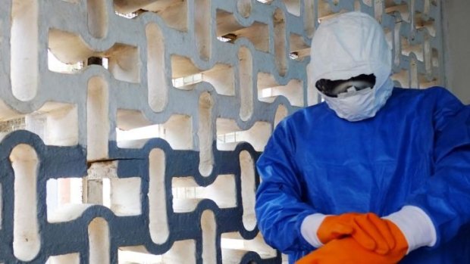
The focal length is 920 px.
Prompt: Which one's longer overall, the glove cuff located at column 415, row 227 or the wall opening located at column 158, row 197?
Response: The wall opening.

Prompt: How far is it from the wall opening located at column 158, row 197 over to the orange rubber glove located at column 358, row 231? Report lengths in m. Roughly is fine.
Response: 0.6 m.

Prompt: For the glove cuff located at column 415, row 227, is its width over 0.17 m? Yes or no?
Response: No.

